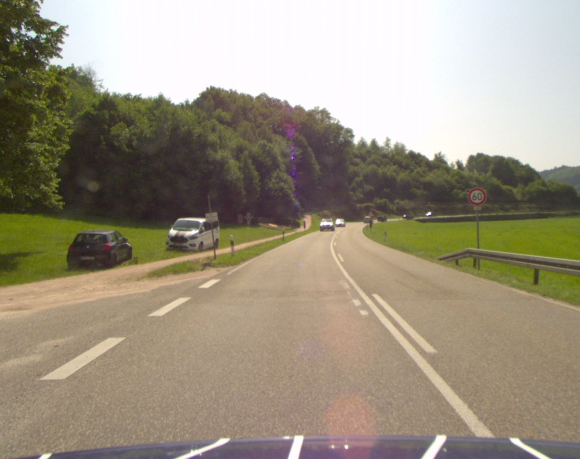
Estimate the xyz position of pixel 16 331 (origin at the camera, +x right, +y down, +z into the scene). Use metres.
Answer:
(-4.71, 1.74, 7.39)

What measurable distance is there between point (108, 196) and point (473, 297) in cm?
5223

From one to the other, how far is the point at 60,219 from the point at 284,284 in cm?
3880

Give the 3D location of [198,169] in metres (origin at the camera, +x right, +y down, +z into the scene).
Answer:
(-12.19, -8.09, 56.45)

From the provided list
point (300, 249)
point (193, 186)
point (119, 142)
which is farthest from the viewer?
point (193, 186)

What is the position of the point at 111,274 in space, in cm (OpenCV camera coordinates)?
(-647, 162, 1548)

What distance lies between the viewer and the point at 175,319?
773cm

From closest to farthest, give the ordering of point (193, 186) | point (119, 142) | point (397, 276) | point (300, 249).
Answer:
point (397, 276)
point (300, 249)
point (119, 142)
point (193, 186)

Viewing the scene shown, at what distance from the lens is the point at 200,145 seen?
5953 cm

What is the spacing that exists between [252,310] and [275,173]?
69.6 meters

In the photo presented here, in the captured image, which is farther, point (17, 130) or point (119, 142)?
point (119, 142)

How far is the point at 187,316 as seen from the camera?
7839 millimetres

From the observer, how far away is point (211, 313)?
7.98m

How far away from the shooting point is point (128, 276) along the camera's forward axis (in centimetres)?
1456

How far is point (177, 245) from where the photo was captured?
2386 centimetres

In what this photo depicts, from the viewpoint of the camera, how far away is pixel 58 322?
7.89 meters

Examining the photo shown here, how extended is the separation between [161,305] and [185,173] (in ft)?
165

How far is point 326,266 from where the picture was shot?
15.9 meters

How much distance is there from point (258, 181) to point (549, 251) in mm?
48862

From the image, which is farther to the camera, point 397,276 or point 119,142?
point 119,142

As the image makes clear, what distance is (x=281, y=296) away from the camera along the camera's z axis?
9.61m

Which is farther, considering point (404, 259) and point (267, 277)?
point (404, 259)

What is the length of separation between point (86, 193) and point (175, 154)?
12.3 metres
